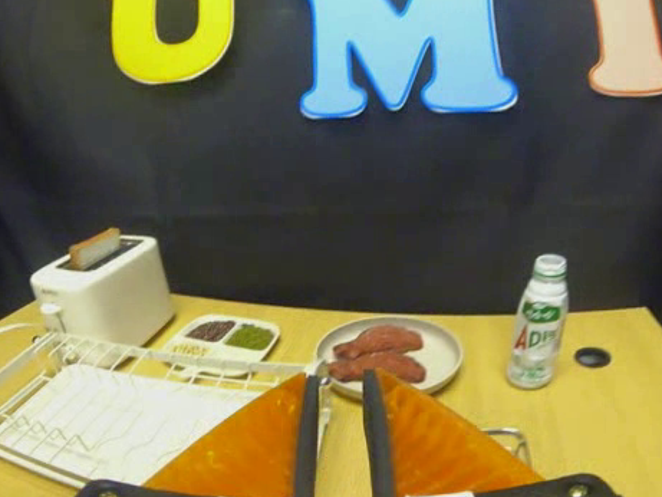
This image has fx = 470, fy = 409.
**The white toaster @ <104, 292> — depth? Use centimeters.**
The camera is 62.5 centimeters from the white toaster @ <104, 292>.

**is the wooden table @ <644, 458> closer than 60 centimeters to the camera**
Yes.

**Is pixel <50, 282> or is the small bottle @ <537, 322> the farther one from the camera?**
Farther: pixel <50, 282>

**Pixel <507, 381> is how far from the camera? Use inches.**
It's 22.8 inches away.

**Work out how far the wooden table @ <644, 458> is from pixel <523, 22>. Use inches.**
About 28.1 inches.

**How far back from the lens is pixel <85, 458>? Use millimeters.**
I'd estimate 436 millimeters.

